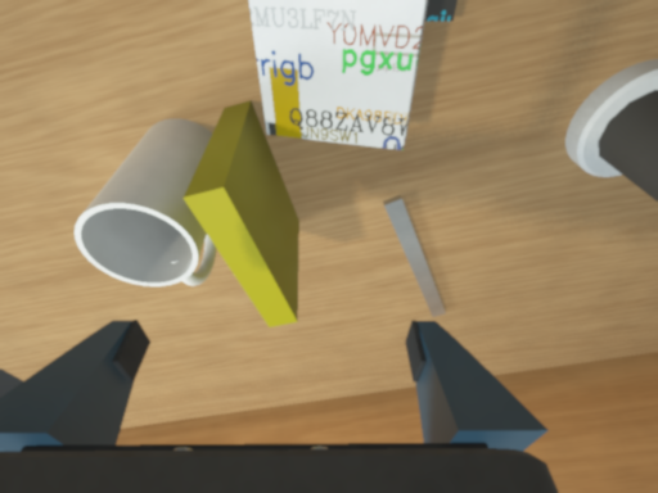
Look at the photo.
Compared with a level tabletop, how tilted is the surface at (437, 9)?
0°
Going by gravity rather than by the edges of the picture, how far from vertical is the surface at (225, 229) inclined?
90°
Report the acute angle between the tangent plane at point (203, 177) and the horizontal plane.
90°
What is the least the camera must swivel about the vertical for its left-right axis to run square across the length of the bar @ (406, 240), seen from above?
22°
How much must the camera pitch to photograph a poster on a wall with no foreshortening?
47°
